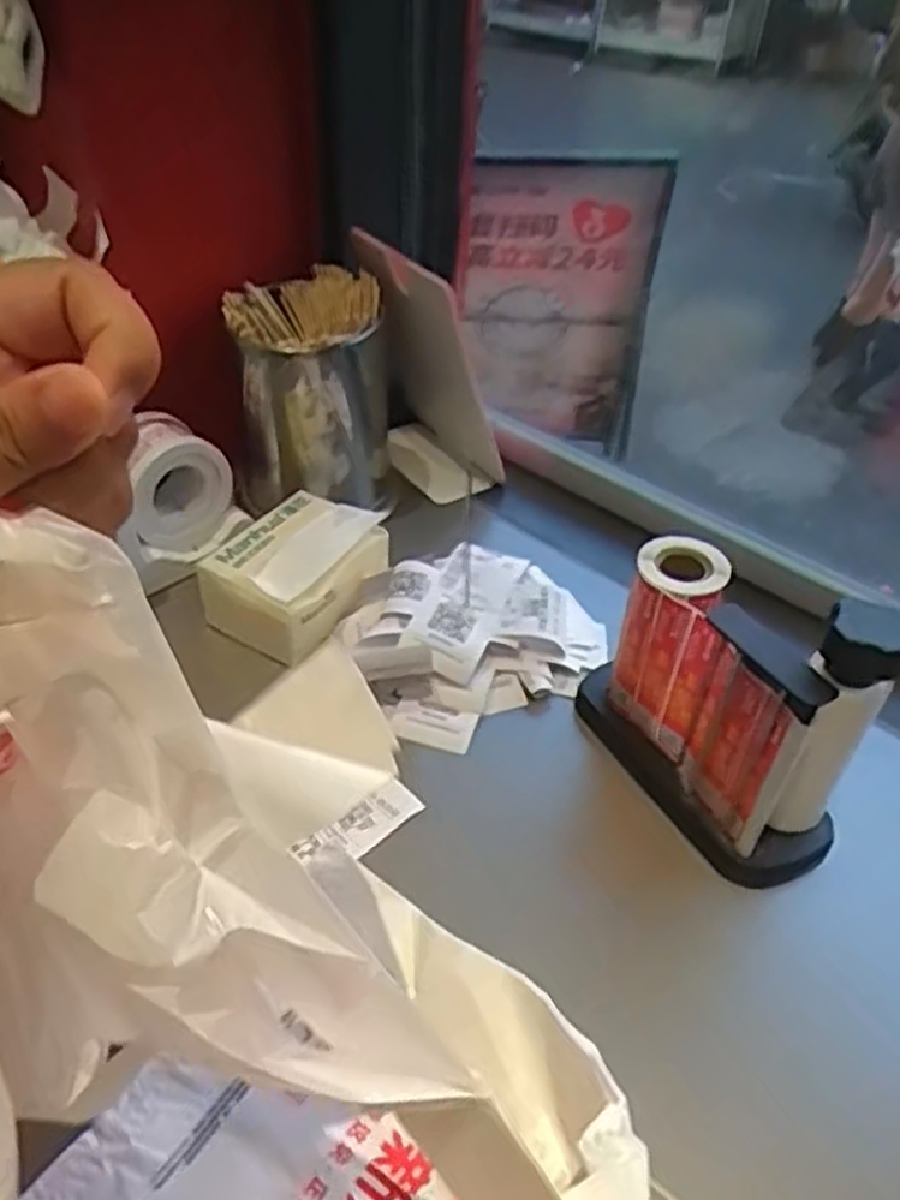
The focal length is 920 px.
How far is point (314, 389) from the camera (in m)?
0.718
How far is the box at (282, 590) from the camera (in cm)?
68.7
